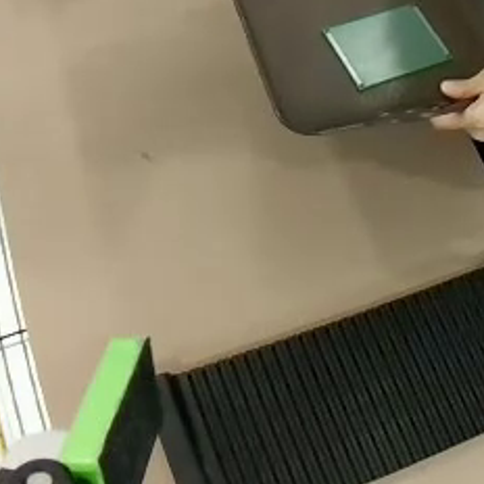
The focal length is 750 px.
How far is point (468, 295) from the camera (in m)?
0.84
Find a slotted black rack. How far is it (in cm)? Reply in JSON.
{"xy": [278, 426], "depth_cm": 73.9}
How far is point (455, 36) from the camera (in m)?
0.81
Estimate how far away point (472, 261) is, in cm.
89.0
